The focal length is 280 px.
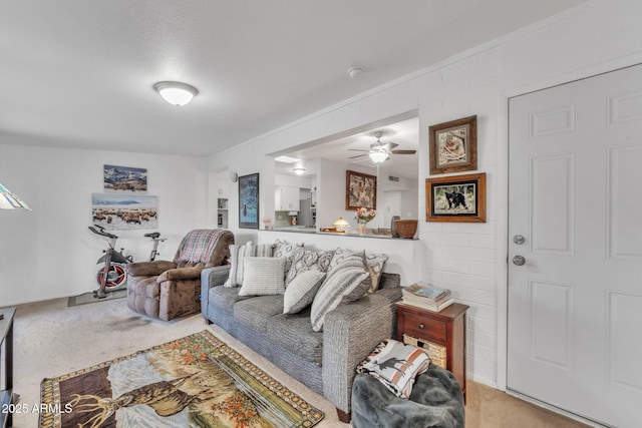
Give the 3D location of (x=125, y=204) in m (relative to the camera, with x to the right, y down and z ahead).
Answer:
(-3.47, -0.16, 4.95)

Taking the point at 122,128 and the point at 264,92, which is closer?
the point at 264,92

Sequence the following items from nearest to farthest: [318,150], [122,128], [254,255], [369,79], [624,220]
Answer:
[624,220] → [369,79] → [254,255] → [122,128] → [318,150]

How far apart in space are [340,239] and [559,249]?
172cm

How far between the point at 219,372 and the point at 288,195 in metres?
5.45

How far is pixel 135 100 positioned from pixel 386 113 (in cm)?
248

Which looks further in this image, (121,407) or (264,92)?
(264,92)

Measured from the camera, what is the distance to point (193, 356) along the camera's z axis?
8.02 feet

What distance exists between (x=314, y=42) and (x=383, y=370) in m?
2.10

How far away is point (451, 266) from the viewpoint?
2.13m

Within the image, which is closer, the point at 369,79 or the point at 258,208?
the point at 369,79

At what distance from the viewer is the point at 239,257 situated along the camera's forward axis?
10.1ft

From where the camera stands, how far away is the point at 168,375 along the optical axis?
215cm

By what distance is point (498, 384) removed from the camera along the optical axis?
193cm

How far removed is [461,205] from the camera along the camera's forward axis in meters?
2.07

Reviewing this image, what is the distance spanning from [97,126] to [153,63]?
2122 millimetres

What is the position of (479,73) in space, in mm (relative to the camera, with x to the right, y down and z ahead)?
(1149, -1015, 2012)

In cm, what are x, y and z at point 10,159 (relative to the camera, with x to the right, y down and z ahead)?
(-456, -80, 409)

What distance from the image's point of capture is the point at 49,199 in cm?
436

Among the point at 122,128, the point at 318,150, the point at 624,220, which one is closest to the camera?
the point at 624,220

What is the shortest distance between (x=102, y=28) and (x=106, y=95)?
3.88 feet

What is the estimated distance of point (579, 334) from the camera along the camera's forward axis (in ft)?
5.41

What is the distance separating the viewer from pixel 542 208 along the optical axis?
178 cm
